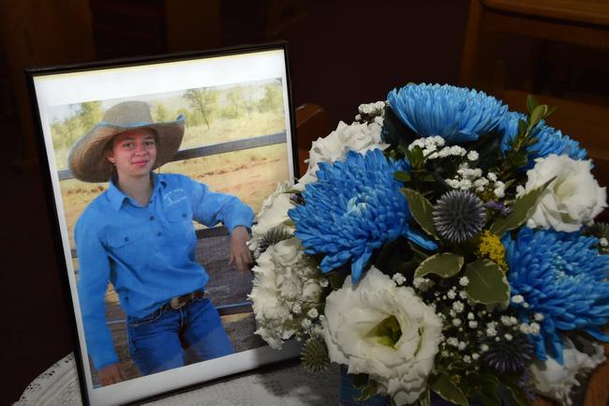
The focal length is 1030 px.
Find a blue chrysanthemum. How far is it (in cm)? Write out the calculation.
Position in the image: (353, 210)
Opposite edges: (306, 251), (406, 163)
Apparent size = sqrt((406 - 306)^2 + (251 - 163)^2) = 133 px
Real size: about 11.0 cm
Depth = focal length * real size / apparent size = 1030 * 11.0 / 133 = 85.2 cm
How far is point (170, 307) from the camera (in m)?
1.033
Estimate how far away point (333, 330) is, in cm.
84.4
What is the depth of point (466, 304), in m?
0.852
